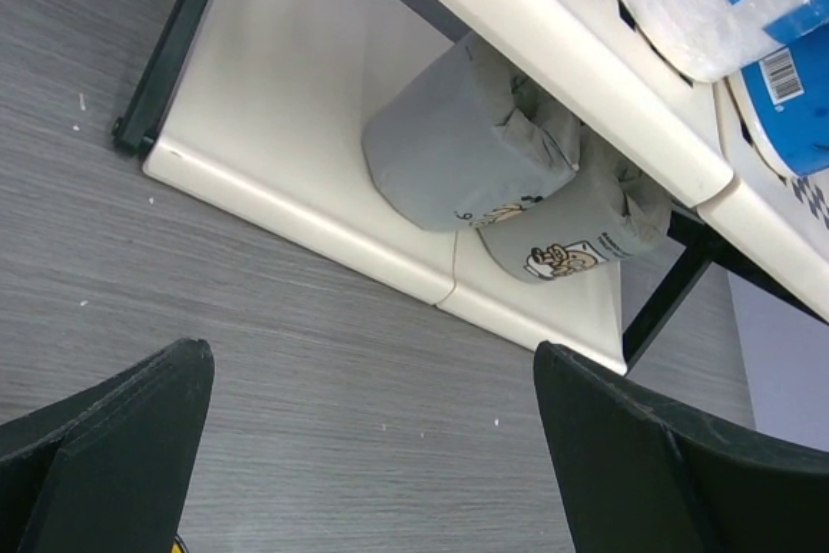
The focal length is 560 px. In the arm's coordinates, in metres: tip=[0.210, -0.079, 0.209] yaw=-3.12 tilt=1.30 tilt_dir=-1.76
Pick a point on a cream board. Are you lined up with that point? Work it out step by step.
Cream board: at (305, 46)
Spot straight below the gripper: (155, 425)
Error right in the image ≈ 0.060 m
Error up in the image ≈ 0.263 m
Image right, in the arm's axes = (cos(yaw), sin(yaw)) = (cos(-3.12), sin(-3.12)) = (-1.000, -0.022)
Image up, in the arm's axes = (-sin(yaw), cos(yaw)) = (0.022, -1.000)
Move = error right · image right + error up · image up = 0.060 · (-1.000, -0.022) + 0.263 · (0.022, -1.000) = (-0.054, -0.264) m
New position = tip + move = (0.210, -0.079) + (-0.054, -0.264) = (0.156, -0.343) m
Distance to move = √((-0.054)² + (-0.264)²) = 0.269 m
Lined up (within 0.02 m)? 0.269 ≥ 0.02, so no
